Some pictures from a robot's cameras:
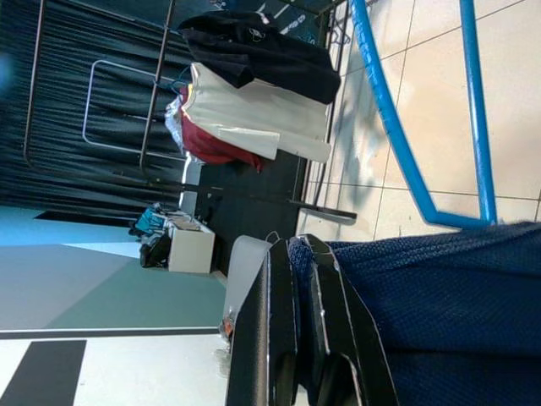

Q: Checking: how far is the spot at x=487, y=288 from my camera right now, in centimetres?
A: around 10.9 centimetres
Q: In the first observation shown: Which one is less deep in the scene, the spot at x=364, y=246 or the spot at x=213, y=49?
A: the spot at x=364, y=246
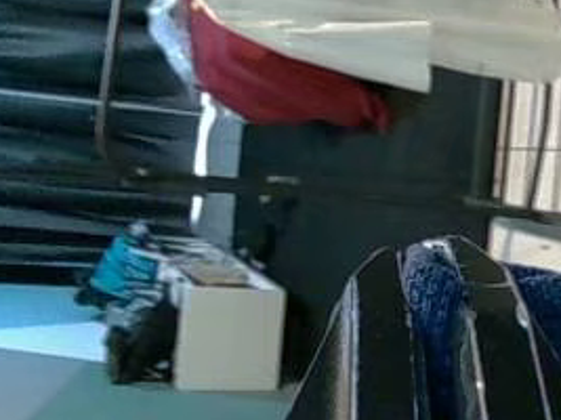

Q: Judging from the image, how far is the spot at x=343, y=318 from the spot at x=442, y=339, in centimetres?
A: around 1.2 centimetres
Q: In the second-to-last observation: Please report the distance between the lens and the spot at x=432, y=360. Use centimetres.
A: around 9.7 centimetres
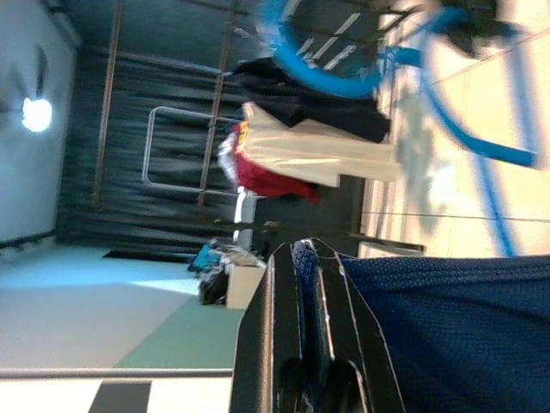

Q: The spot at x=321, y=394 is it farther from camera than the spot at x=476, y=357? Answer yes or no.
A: no
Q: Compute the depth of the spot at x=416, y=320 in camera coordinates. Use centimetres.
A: around 10.2 centimetres
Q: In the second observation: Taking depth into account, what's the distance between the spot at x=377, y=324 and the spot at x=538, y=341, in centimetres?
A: around 1.6 centimetres
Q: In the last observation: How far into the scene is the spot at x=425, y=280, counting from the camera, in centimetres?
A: around 10.7 centimetres
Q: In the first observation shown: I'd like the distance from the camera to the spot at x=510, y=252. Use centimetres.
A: around 11.5 centimetres
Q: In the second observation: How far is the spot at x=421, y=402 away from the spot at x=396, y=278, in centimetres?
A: around 1.7 centimetres
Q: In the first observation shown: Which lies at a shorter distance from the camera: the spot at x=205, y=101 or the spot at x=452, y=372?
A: the spot at x=452, y=372
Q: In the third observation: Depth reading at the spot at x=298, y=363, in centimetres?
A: around 6.6 centimetres
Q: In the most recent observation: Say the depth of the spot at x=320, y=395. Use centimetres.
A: around 6.7 centimetres
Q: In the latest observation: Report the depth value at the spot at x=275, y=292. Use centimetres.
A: around 7.9 centimetres
